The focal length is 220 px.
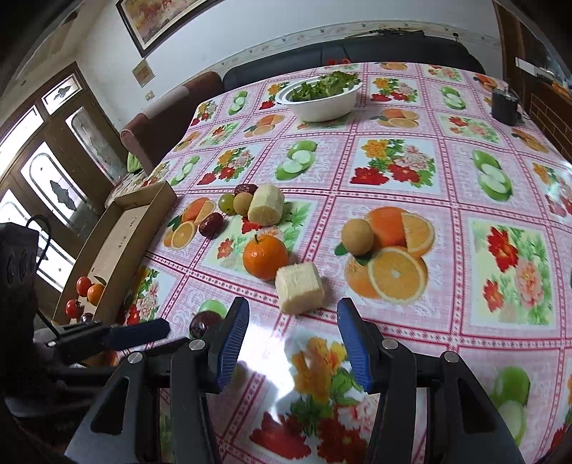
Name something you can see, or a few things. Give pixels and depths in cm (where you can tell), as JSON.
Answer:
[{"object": "brown chair", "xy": [167, 118], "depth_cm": 114.5}, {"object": "tan round fruit", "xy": [356, 237], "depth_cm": 15.8}, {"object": "pale cut fruit chunk", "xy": [299, 292], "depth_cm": 13.8}, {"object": "dark cup", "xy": [504, 106]}]

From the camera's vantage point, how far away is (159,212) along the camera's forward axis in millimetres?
289

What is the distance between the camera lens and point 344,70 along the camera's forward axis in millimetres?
367

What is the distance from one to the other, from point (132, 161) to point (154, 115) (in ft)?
4.464

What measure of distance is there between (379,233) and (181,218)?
10.13 inches

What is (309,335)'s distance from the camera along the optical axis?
144mm

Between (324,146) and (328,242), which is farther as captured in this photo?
(324,146)

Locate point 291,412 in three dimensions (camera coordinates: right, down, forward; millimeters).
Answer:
(0, 108, 113)

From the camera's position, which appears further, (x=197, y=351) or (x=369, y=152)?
(x=369, y=152)

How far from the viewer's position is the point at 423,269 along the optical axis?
143mm

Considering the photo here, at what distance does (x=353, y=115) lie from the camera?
0.306 m

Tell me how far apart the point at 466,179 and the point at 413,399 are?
0.741 feet

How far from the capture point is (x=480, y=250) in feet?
0.429

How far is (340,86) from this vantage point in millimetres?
277

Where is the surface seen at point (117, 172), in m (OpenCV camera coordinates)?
(-2.602, -1.093, 2.385)

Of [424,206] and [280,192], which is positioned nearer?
[424,206]

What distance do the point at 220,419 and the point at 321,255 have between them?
15.5 cm

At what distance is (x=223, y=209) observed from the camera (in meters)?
0.244
